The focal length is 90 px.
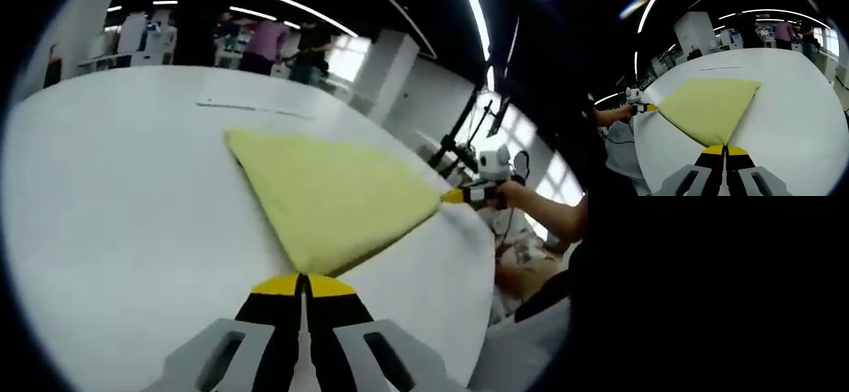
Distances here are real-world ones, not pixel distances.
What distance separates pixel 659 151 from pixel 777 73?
0.447 m

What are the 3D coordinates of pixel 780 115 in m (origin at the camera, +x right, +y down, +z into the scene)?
(0.117, 0.022, 0.146)

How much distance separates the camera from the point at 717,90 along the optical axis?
0.242m

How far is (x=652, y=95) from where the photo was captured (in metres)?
0.559

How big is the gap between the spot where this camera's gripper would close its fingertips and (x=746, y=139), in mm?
33

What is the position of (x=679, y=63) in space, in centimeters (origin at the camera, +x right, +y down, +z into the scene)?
(-94.7, -91.9, 158.6)

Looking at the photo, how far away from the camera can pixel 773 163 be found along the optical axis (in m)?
0.091

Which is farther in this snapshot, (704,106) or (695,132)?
(704,106)

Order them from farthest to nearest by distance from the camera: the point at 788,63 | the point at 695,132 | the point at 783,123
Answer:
the point at 788,63
the point at 695,132
the point at 783,123

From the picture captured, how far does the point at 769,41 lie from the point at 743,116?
227.7 cm

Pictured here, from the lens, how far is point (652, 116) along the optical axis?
289 mm

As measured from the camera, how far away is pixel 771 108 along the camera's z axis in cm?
16.5

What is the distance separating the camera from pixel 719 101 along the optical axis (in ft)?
0.673

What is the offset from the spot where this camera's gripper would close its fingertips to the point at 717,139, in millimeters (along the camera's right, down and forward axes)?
(-20, 4, 8)

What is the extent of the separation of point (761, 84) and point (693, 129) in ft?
0.713

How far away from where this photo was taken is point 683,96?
0.290m

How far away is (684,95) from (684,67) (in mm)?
793

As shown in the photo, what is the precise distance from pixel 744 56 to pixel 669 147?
2.005ft

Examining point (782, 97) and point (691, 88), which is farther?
point (691, 88)

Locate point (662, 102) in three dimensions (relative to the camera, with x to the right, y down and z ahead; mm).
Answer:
(-291, -9, 341)

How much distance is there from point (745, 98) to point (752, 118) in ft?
0.157

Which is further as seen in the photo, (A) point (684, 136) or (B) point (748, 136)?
(A) point (684, 136)

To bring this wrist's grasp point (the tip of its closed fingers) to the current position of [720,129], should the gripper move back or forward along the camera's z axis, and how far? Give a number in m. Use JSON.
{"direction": "forward", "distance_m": 0.021}

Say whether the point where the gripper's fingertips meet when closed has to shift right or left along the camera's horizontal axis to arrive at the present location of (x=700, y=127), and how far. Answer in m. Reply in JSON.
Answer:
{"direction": "left", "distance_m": 0.056}

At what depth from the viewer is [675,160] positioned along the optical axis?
0.134 metres

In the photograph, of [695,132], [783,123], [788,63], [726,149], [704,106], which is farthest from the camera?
[788,63]

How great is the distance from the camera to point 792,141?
101mm
